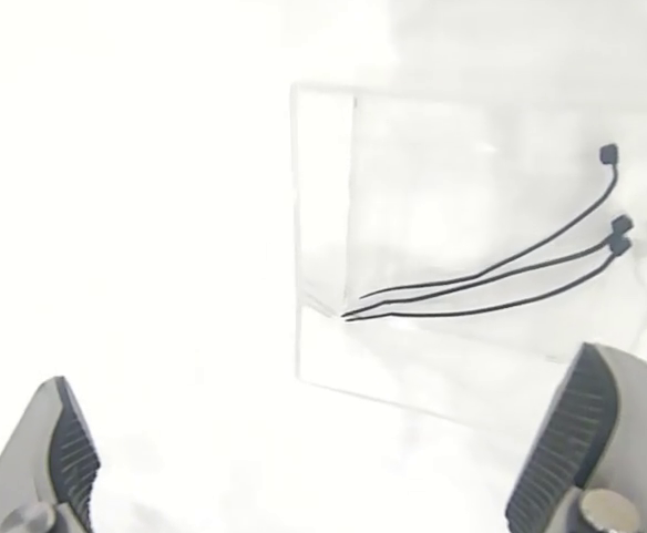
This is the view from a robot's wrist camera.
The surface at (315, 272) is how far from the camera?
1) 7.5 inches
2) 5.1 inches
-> 1
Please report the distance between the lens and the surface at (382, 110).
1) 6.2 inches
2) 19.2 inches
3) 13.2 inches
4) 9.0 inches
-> 1
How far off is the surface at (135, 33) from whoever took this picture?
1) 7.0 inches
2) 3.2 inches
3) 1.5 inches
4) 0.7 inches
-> 1
